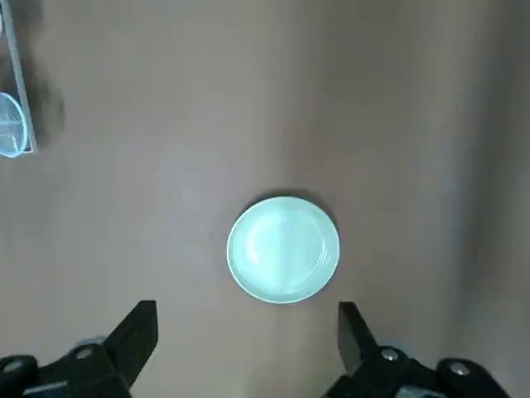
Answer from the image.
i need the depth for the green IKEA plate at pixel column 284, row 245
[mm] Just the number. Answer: 587
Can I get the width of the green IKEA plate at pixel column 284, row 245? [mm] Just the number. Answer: 200
